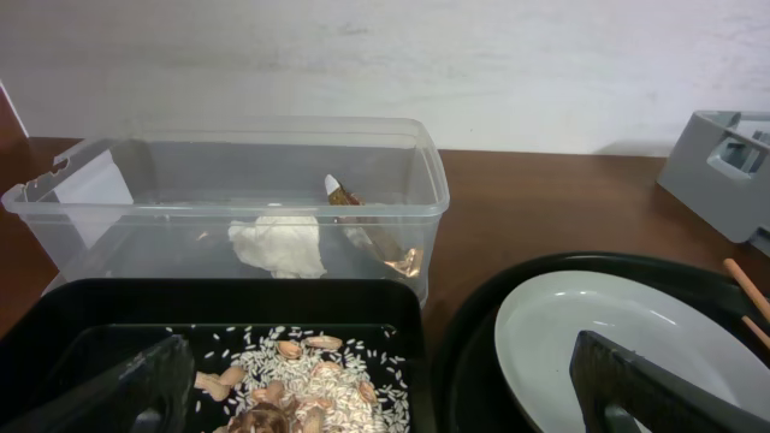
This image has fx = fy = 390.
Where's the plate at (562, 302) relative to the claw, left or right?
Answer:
right
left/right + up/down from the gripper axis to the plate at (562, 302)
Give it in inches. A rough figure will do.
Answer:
6 to the right and 6 down
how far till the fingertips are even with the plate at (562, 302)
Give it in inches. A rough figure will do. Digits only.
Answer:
8
